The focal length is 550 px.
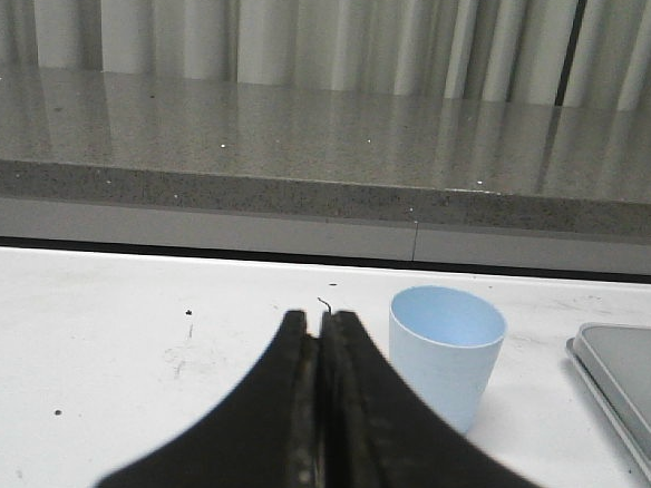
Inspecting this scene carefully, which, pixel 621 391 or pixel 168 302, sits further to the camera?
pixel 168 302

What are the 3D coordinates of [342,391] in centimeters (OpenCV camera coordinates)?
(0.3, 2.5, 9.3)

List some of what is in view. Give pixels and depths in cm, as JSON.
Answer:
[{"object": "cup", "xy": [445, 350], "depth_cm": 33.2}]

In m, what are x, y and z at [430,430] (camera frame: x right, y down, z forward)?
(0.014, 0.025, 0.076)

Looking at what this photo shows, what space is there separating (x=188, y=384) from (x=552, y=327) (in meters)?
0.330

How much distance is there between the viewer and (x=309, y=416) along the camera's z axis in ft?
0.276

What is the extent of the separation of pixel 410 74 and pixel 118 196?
2.121 ft

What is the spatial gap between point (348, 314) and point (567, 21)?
1029 mm

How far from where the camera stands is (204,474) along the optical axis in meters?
0.062

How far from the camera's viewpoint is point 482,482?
0.063 m

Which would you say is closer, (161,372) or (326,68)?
(161,372)

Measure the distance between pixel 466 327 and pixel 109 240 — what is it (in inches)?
15.43

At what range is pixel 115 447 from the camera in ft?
1.131

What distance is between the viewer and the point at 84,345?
1.428 feet

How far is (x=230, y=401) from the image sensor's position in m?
0.083

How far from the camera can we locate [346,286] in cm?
55.5

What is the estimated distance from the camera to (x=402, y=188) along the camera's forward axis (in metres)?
0.560

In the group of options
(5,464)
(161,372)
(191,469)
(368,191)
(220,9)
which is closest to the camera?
(191,469)
